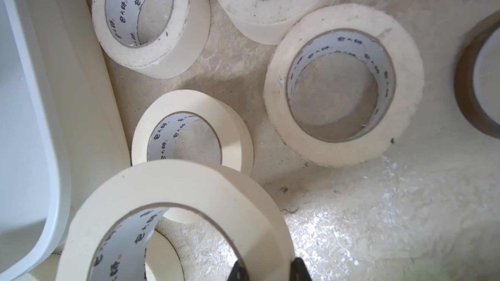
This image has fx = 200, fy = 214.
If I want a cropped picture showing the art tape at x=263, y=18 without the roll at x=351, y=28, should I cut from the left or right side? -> right
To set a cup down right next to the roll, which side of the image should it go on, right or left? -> right
